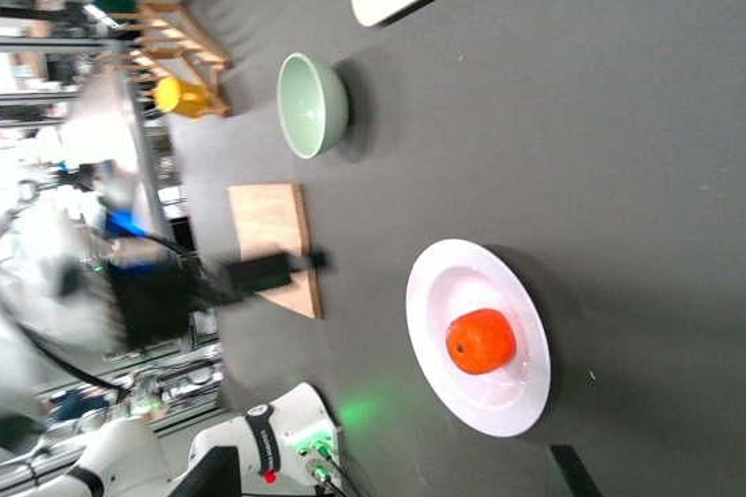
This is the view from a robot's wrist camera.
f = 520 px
Would the orange located at (480,342) turn out narrow enough for fingers spreading to 5 inches?
Yes.
In the camera's frame, what displacement brings the plate located at (447,299) to where the orange located at (480,342) is? Give left/right, up/down and forward/back. Give it in inches. A rough figure will do.
1 inch right / 2 inches down / 4 inches back.
